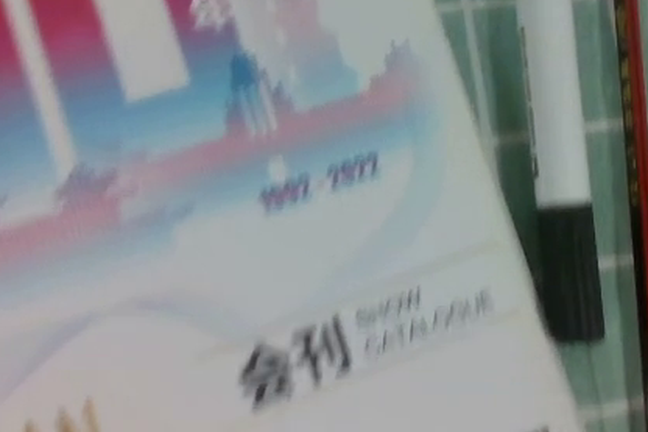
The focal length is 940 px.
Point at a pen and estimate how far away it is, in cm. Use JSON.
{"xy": [566, 272], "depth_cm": 25.2}
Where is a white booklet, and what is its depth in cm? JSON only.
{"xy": [206, 264], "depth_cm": 22.6}
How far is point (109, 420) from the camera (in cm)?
21.6
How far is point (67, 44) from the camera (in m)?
0.227
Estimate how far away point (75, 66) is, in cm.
22.6
